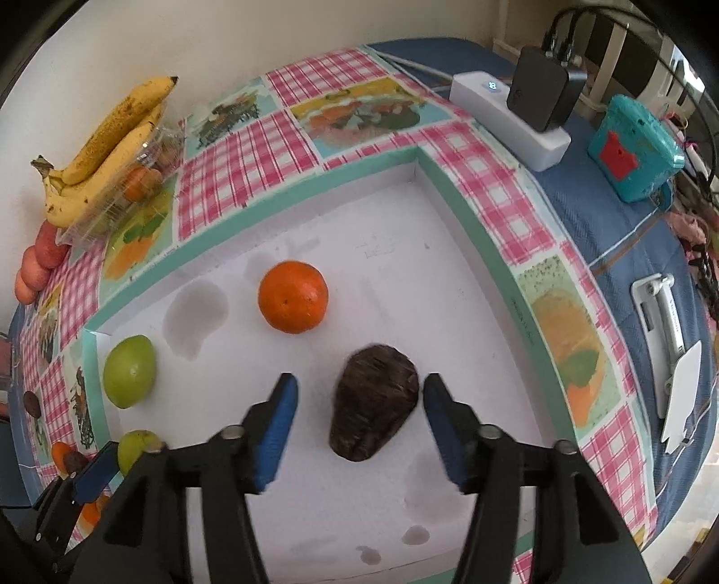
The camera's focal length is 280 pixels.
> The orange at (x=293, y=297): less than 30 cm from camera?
Yes
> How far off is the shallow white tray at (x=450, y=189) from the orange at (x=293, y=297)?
9.7 cm
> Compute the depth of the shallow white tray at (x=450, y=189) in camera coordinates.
13.0 cm
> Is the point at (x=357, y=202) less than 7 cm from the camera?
No
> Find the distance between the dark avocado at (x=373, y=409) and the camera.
10.3 cm
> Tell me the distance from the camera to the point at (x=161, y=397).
14.4 cm
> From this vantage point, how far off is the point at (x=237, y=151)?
19.6 cm
